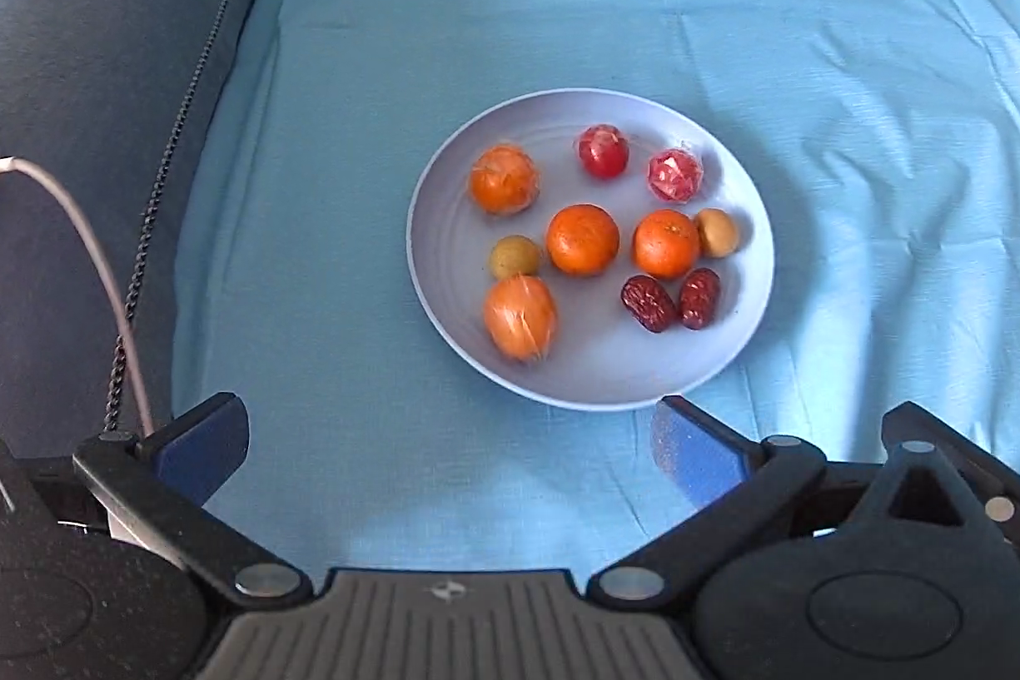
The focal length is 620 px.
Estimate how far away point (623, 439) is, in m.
0.284
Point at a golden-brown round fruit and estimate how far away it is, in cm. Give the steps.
Position in the image: (514, 255)
Opposite edges: (488, 260), (539, 251)
Size in pixels = √((539 − 488)² + (260 − 251)²) = 52 px
Physical size ≈ 2.7 cm
Depth = focal length × physical size ÷ size in pixels = 620 × 2.7 ÷ 52 = 32.2 cm
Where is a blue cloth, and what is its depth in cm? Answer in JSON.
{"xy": [931, 124], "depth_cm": 35.5}
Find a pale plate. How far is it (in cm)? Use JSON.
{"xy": [603, 364], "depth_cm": 29.7}
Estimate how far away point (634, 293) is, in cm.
30.1
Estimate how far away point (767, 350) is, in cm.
29.5
